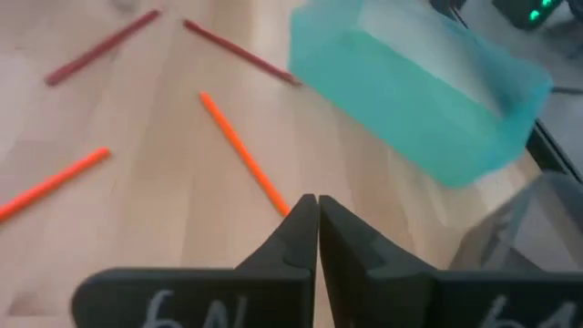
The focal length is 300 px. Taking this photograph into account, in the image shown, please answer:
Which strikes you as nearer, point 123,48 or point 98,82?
point 98,82

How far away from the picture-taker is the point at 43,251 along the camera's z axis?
0.196 metres

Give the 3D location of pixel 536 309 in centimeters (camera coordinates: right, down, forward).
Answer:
(3.0, 1.8, 3.5)

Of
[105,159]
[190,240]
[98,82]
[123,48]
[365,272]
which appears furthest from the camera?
[123,48]

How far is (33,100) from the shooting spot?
0.266 meters

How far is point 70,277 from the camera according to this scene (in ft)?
0.626

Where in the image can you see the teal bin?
(420, 91)

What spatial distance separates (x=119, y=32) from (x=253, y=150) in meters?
0.226

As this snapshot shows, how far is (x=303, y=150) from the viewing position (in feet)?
0.952

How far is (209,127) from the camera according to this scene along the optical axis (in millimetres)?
286

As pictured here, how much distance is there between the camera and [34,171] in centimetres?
22.7

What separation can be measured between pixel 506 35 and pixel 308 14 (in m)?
3.098

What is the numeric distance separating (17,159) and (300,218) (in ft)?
0.865

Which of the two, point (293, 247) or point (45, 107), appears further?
point (45, 107)

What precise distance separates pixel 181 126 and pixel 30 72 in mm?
158

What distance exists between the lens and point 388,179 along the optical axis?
0.288 m

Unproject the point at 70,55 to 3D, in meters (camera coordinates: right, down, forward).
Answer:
(-0.232, -0.114, 0.308)

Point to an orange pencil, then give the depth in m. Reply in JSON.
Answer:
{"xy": [240, 149], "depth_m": 0.271}

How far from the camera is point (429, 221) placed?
268mm
